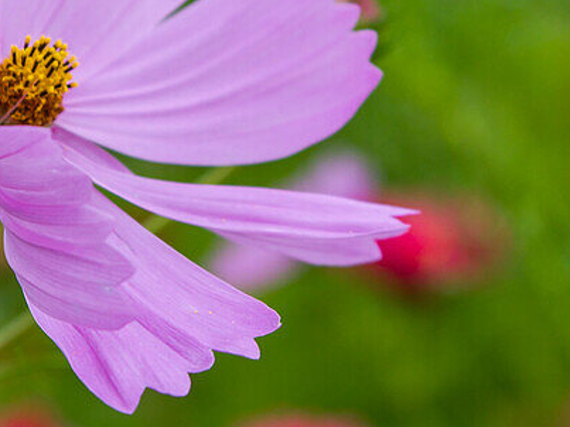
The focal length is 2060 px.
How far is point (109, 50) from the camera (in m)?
0.228
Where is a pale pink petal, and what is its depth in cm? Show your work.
Location: (253, 211)
Opposite edges: (67, 159), (402, 232)
Apparent size = sqrt((402 - 67)^2 + (232 - 159)^2) = 343 px
Real size: about 3.4 cm
Distance = focal length * real size / apparent size = 2060 * 3.4 / 343 = 20.4 cm
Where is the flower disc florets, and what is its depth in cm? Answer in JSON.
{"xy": [27, 85], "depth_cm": 21.9}
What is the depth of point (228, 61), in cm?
22.0
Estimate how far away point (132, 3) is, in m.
0.225
